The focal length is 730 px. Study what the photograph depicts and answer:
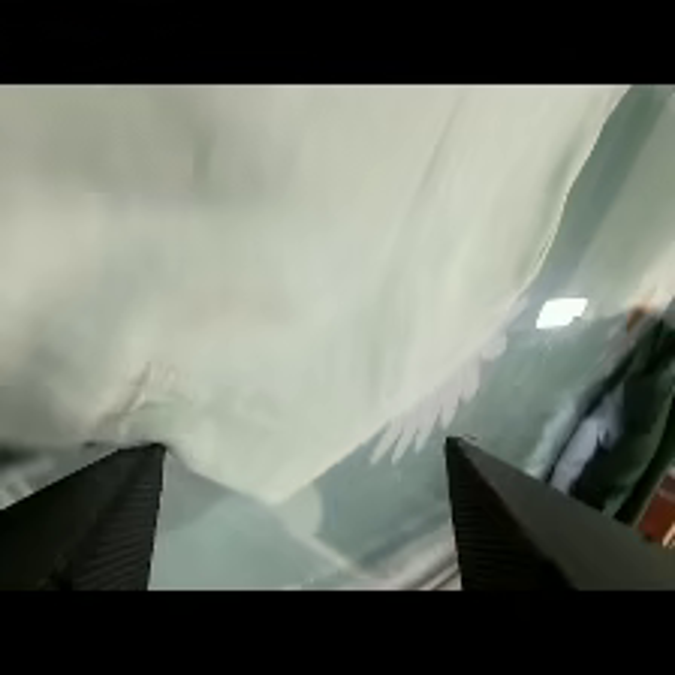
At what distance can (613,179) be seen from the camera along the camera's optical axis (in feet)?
1.077

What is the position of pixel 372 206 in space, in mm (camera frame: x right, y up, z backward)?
(15, 38, -193)

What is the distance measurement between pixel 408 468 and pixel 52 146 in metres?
0.240

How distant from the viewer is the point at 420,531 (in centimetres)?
39.0

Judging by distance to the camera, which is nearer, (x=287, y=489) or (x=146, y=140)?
(x=146, y=140)

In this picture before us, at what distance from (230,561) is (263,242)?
122 millimetres

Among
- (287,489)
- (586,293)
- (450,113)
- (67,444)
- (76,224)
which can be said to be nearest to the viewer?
(76,224)

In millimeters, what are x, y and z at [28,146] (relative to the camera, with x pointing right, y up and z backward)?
(-45, 32, -113)

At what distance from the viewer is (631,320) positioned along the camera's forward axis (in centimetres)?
50.2

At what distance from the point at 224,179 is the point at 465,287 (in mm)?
140

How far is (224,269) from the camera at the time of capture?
161mm

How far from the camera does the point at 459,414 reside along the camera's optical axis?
0.337m

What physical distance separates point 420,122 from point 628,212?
226 mm

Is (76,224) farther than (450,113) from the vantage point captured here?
No

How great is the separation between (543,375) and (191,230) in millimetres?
309

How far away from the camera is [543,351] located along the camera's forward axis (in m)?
0.386

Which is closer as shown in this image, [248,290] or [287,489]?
[248,290]

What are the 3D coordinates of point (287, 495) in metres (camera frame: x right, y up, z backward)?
(-0.009, -0.050, -0.246)

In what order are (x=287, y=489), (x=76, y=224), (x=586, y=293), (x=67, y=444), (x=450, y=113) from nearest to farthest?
(x=76, y=224), (x=67, y=444), (x=450, y=113), (x=287, y=489), (x=586, y=293)

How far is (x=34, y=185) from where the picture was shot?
11.7 centimetres

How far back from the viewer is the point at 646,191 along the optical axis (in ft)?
1.233

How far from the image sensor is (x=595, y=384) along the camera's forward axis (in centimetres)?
53.0

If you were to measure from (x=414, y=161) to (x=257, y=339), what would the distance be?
0.066 meters
